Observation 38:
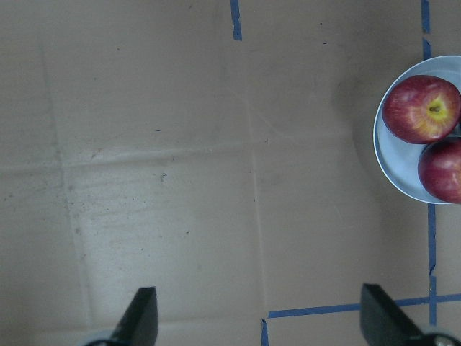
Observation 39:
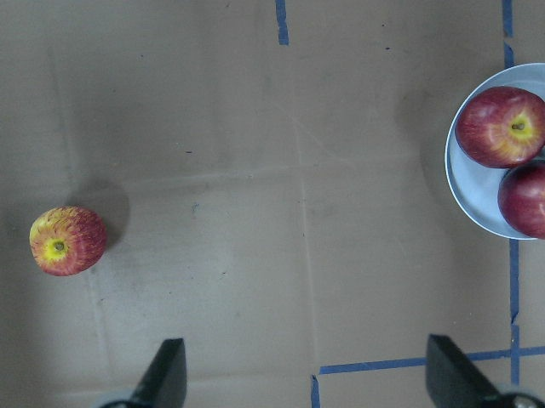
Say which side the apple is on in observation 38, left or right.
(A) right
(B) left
(A) right
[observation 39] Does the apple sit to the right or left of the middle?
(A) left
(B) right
(A) left
